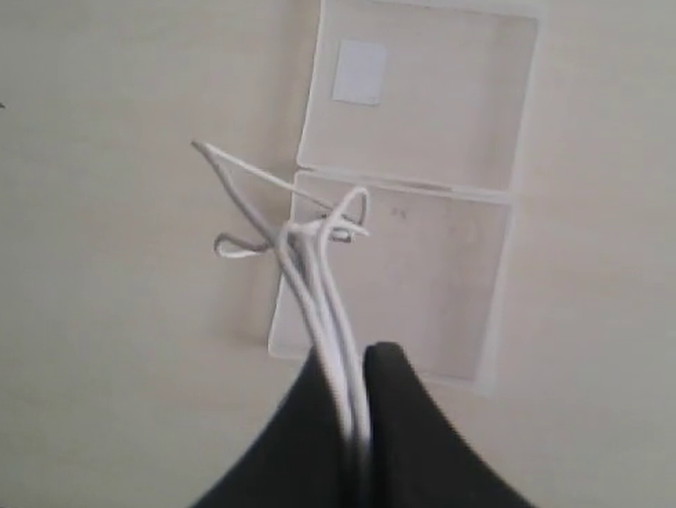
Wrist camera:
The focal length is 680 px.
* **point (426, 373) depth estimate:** 35 centimetres
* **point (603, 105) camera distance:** 33 centimetres
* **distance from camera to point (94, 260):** 37 centimetres
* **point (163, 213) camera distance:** 37 centimetres
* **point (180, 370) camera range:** 37 centimetres
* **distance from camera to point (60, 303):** 38 centimetres
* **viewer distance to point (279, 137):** 35 centimetres
